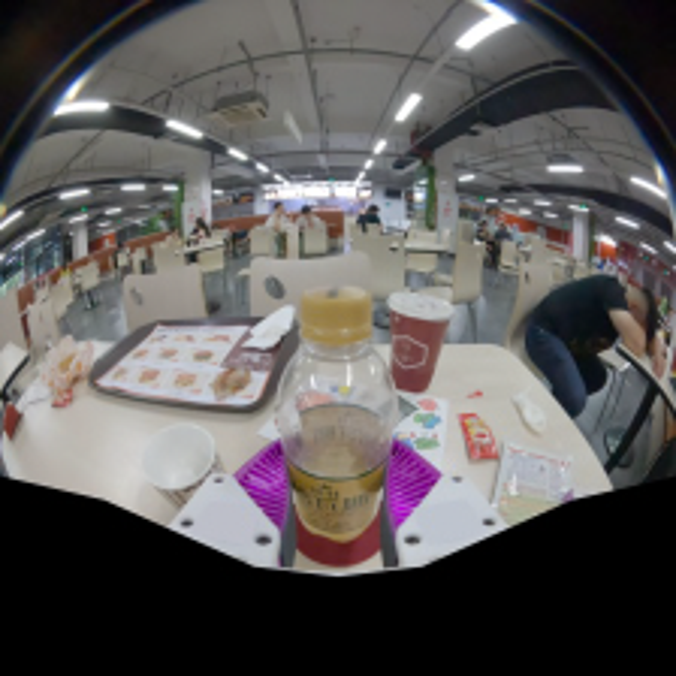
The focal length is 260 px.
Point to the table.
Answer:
[92, 454]

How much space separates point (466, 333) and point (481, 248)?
3.392 ft

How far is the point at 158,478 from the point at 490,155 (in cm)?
744.1

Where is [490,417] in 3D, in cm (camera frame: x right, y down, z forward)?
(20.4, 11.0, 30.3)

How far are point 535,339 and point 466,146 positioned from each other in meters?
6.16

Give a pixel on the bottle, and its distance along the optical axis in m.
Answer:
(336, 424), 0.089 m

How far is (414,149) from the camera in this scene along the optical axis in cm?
501.6

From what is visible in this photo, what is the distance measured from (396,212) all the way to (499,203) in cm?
321.1

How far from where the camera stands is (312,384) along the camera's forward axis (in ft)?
0.30

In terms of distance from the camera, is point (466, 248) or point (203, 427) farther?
point (466, 248)

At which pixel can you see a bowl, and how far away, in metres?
(179, 460), 0.192 metres

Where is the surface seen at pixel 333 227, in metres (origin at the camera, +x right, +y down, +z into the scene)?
(-0.158, -2.752, 6.295)

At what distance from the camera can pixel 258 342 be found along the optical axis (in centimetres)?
46.7

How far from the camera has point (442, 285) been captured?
2.23 meters

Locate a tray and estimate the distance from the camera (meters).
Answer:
[188,366], 0.400 meters

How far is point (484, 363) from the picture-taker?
1.404ft

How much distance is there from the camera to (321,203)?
22.691ft

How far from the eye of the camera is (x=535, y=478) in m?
0.20

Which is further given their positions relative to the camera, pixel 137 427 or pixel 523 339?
pixel 523 339

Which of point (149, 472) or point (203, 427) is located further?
point (203, 427)

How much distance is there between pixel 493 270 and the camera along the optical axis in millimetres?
5295
